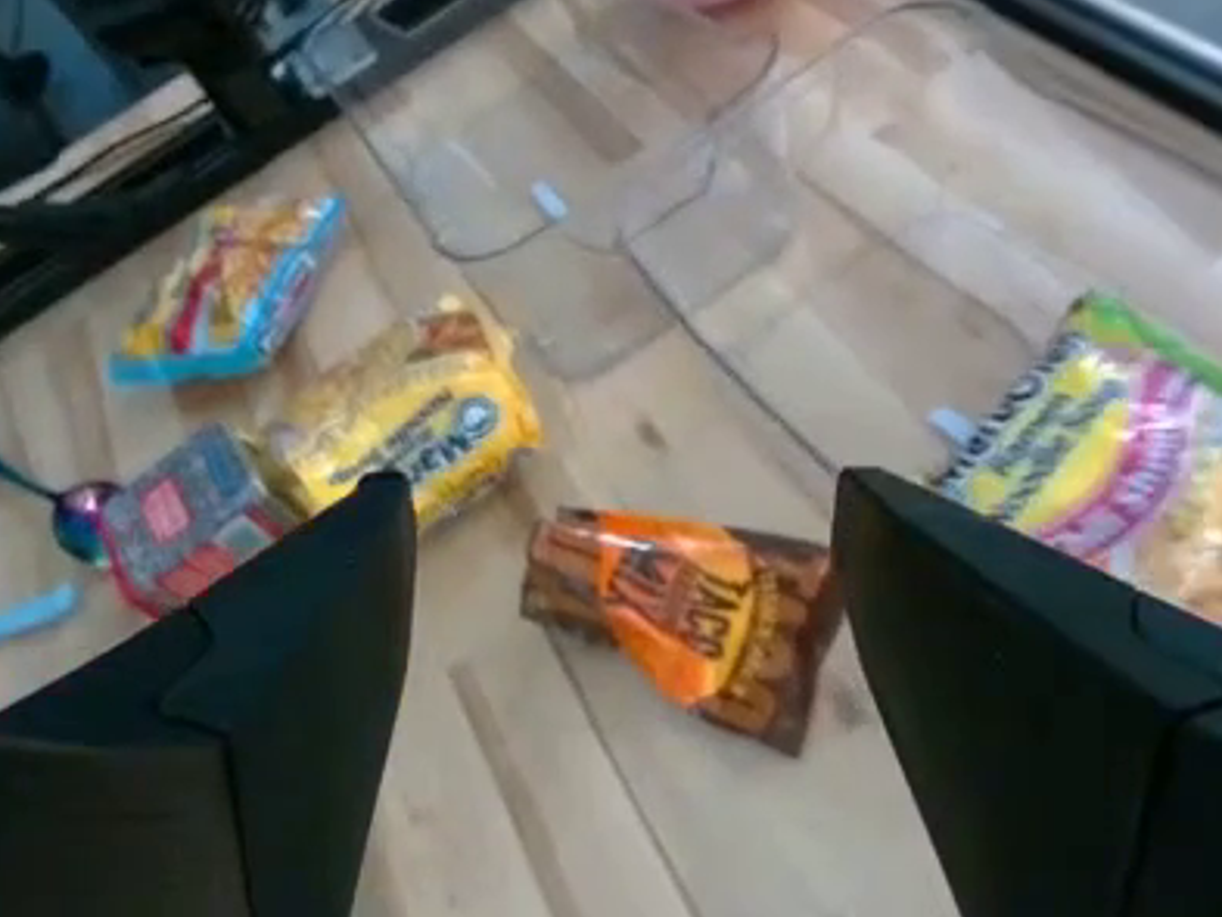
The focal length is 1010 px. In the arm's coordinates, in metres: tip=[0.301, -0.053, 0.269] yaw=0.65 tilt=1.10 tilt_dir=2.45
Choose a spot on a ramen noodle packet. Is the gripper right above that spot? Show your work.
Ramen noodle packet: pixel (1139, 455)
Spot straight below the gripper: below the image
Error right in the image ≈ 0.093 m
Error up in the image ≈ 0.127 m
Image right, in the arm's axes = (cos(yaw), sin(yaw)) = (cos(0.65), sin(0.65)) = (0.796, 0.605)
Image up, in the arm's axes = (-sin(yaw), cos(yaw)) = (-0.605, 0.796)
Move = error right × image right + error up × image up = 0.093 × (0.796, 0.605) + 0.127 × (-0.605, 0.796) = (-0.003, 0.157) m
New position = tip + move = (0.301, -0.053) + (-0.003, 0.157) = (0.298, 0.104) m
Distance to move = √((-0.003)² + 0.157²) = 0.157 m
Lined up (within 0.02 m)? 0.157 ≥ 0.02, so no
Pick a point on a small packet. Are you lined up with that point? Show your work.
Small packet: pixel (421, 408)
Spot straight below the gripper: below the image
Error right in the image ≈ -0.173 m
Error up in the image ≈ 0.217 m
Image right, in the arm's axes = (cos(yaw), sin(yaw)) = (cos(0.65), sin(0.65)) = (0.796, 0.605)
Image up, in the arm's axes = (-sin(yaw), cos(yaw)) = (-0.605, 0.796)
Move = error right × image right + error up × image up = -0.173 × (0.796, 0.605) + 0.217 × (-0.605, 0.796) = (-0.269, 0.068) m
New position = tip + move = (0.301, -0.053) + (-0.269, 0.068) = (0.032, 0.015) m
Distance to move = √((-0.269)² + 0.068²) = 0.277 m
Lined up (within 0.02 m)? 0.277 ≥ 0.02, so no
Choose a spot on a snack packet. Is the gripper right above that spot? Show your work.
Snack packet: pixel (704, 595)
Spot straight below the gripper: below the image
Error right in the image ≈ -0.062 m
Error up in the image ≈ 0.124 m
Image right, in the arm's axes = (cos(yaw), sin(yaw)) = (cos(0.65), sin(0.65)) = (0.796, 0.605)
Image up, in the arm's axes = (-sin(yaw), cos(yaw)) = (-0.605, 0.796)
Move = error right × image right + error up × image up = -0.062 × (0.796, 0.605) + 0.124 × (-0.605, 0.796) = (-0.124, 0.061) m
New position = tip + move = (0.301, -0.053) + (-0.124, 0.061) = (0.177, 0.008) m
Distance to move = √((-0.124)² + 0.061²) = 0.138 m
Lined up (within 0.02 m)? 0.138 ≥ 0.02, so no
